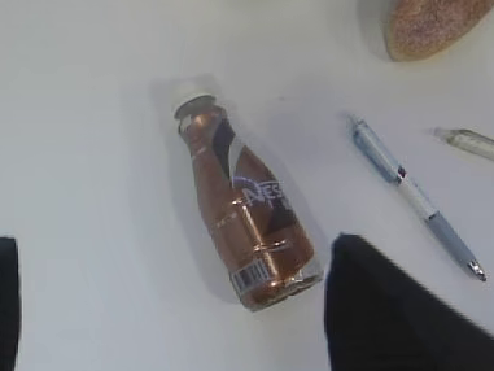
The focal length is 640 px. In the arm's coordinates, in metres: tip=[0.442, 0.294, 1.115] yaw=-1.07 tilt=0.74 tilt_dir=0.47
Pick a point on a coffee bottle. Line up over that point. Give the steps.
Coffee bottle: at (261, 241)
Where the gripper would land: (146, 339)
Error right in the image ~ 0.070 m
Error up in the image ~ 0.056 m
Image right, in the arm's axes = (cos(yaw), sin(yaw)) = (cos(-1.07), sin(-1.07)) = (0.480, -0.877)
Image up, in the arm's axes = (-sin(yaw), cos(yaw)) = (0.877, 0.480)
Move = error right * image right + error up * image up = 0.070 * (0.480, -0.877) + 0.056 * (0.877, 0.480) = (0.083, -0.035) m
Target = tip + move = (0.442, 0.294) + (0.083, -0.035) = (0.525, 0.259) m
Distance to move = sqrt(0.083**2 + (-0.035)**2) = 0.090 m
Already lined up (within 0.02 m)? 0.090 >= 0.02, so no
